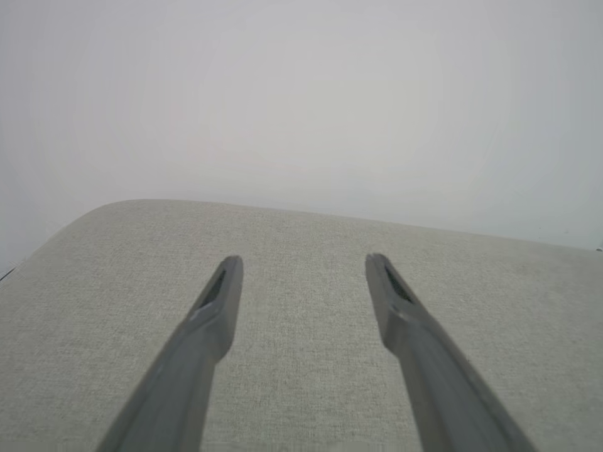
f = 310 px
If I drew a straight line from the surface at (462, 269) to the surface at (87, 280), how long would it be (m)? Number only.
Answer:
0.399
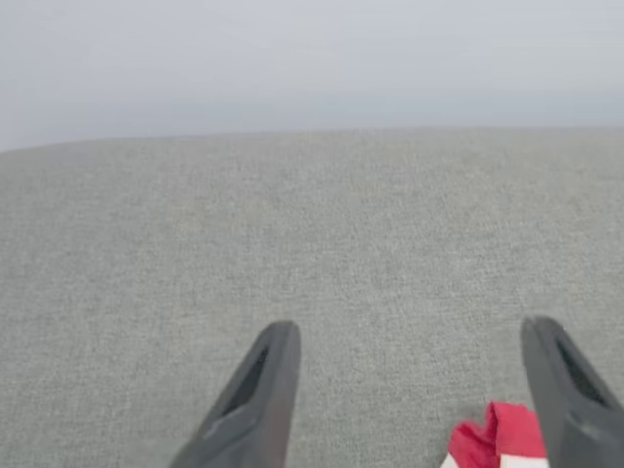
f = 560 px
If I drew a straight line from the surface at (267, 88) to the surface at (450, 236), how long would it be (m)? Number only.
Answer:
0.306
